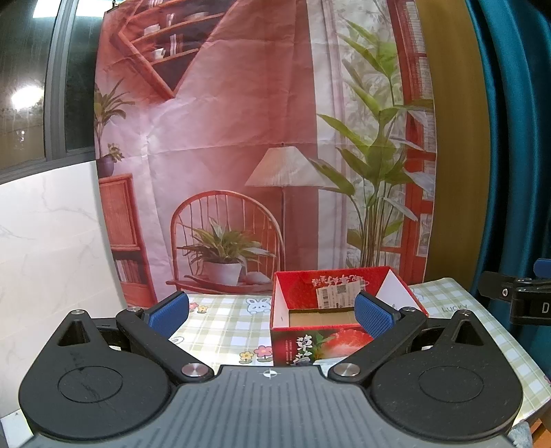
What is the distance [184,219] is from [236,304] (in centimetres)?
35.8

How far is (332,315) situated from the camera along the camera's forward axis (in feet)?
2.086

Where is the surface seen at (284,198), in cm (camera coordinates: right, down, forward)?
(4.5, -9.7, 79.5)

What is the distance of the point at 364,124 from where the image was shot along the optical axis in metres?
0.684

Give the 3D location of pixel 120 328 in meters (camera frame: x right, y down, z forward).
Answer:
(-0.057, 0.038, 0.081)

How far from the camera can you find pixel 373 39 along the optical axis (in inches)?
23.14

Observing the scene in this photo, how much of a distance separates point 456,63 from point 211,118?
0.884m

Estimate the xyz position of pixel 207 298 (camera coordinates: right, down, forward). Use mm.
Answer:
(-197, 217, 773)

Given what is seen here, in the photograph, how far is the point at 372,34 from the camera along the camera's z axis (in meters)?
0.583

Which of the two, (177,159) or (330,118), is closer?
(330,118)

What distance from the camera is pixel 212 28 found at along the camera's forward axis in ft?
2.161

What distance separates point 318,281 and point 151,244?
0.669 m

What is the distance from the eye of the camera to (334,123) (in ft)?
2.297

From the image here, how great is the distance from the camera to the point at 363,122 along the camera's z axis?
2.244 feet

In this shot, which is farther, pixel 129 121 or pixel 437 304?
pixel 129 121

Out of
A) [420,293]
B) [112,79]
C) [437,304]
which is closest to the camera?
[437,304]

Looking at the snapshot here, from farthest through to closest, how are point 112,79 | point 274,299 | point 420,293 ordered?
point 112,79 > point 420,293 > point 274,299

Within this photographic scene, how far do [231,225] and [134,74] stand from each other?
27.92 inches

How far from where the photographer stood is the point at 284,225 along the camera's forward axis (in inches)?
32.32

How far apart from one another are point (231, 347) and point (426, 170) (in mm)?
754

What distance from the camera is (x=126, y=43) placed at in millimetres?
717

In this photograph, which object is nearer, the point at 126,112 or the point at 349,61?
the point at 349,61

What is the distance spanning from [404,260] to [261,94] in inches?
28.02
